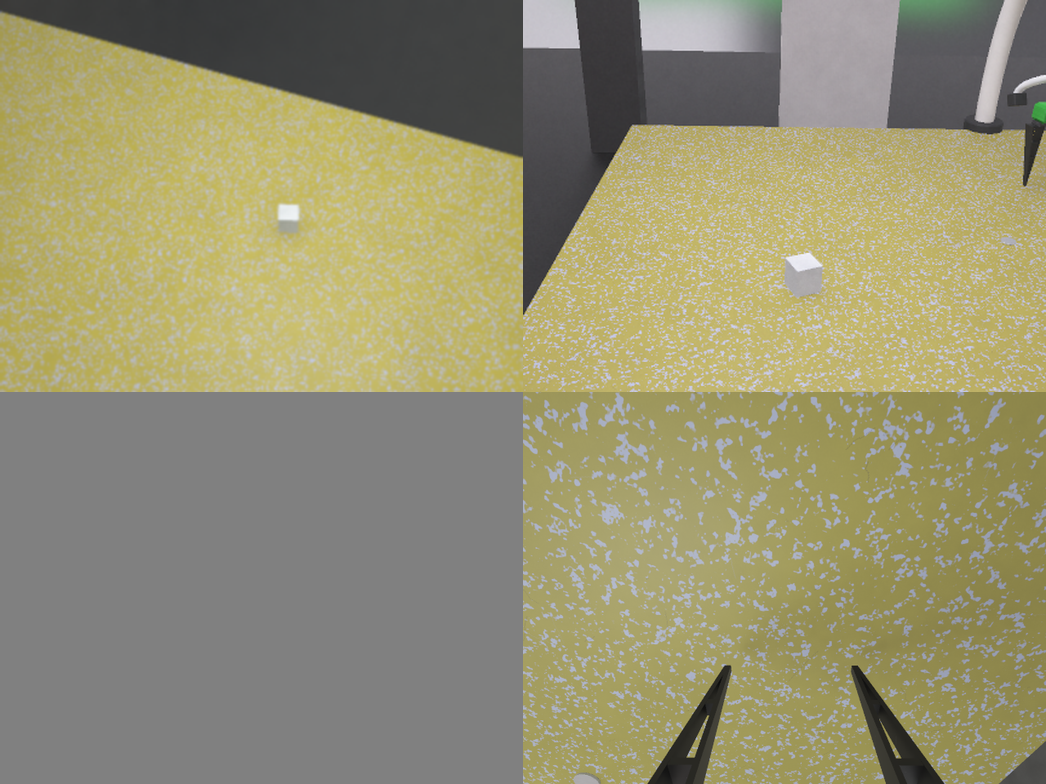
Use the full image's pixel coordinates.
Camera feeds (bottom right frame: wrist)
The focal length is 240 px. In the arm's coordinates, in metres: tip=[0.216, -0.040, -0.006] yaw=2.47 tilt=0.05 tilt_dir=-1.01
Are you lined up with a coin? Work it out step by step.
Coin: pixel (586, 778)
Spot straight below the gripper: (791, 654)
Offset right in the picture: about -0.181 m
Offset up in the picture: about -0.142 m
Picture right, in the arm's axes = (cos(yaw), sin(yaw)) = (cos(2.47), sin(2.47)) = (-0.783, 0.622)
Picture up, in the arm's axes = (-sin(yaw), cos(yaw)) = (-0.622, -0.783)
Move = offset right * picture right + offset up * picture up = -0.181 * (-0.783, 0.622) + (-0.142) * (-0.622, -0.783) = (0.230, -0.001) m
Goal = tip + move = (0.216, -0.040) + (0.230, -0.001) = (0.446, -0.041) m
Length of the move = sqrt(0.230^2 + (-0.001)^2) = 0.230 m
Lined up (within 0.02 m)? 0.230 >= 0.02, so no
